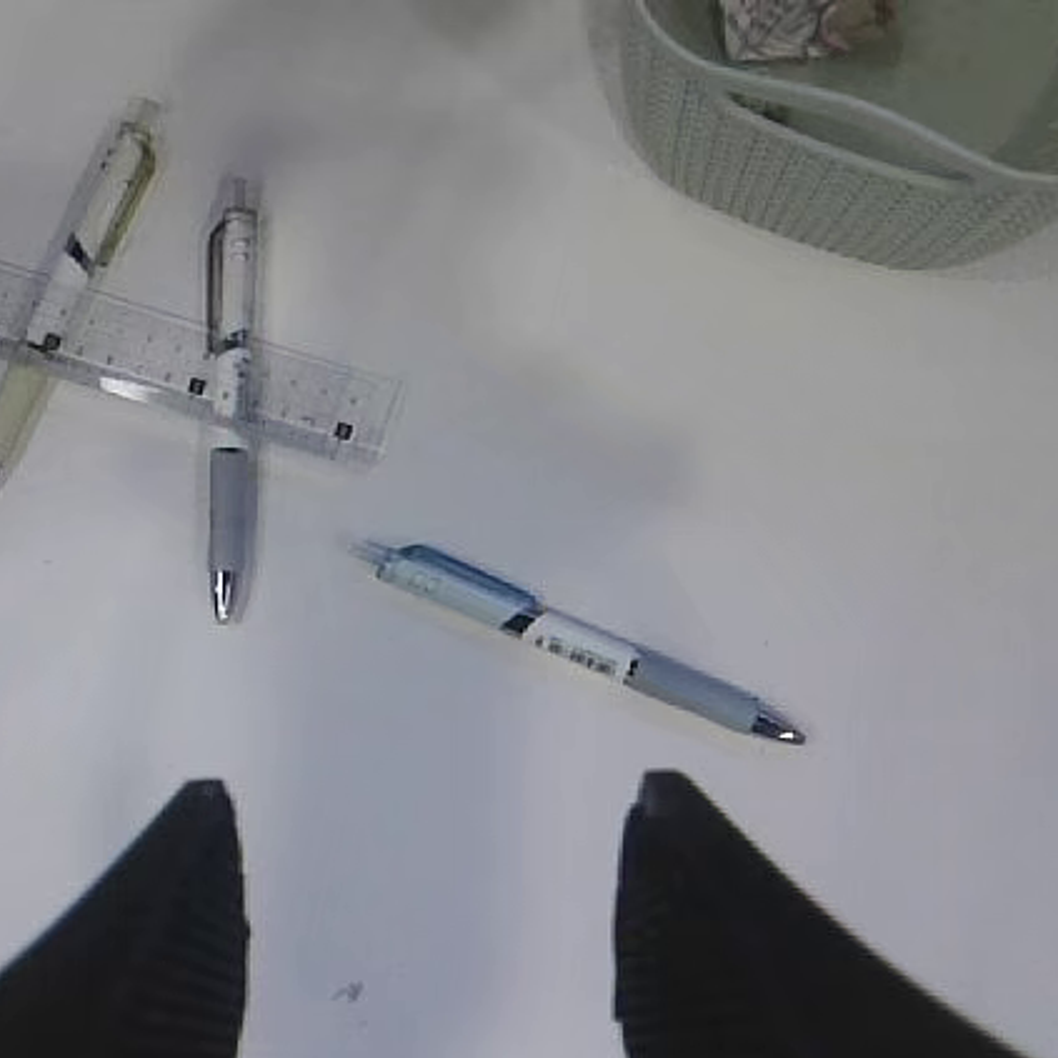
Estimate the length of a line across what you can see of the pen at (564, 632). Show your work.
Physical size ≈ 14.7 cm
Edge pixels: (361, 543), (803, 737)
Size in pixels = √((803 - 361)² + (737 - 543)²) = 483 px
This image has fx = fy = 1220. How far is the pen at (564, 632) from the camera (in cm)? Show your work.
Distance from the camera = focal length × physical size / size in pixels = 1220 × 14.7 / 483 = 37.1 cm
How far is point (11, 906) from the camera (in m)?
0.373
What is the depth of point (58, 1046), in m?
0.074
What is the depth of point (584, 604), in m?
0.385
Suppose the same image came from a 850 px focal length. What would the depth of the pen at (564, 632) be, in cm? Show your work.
Distance from the camera = focal length × physical size / size in pixels = 850 × 14.7 / 483 = 25.9 cm
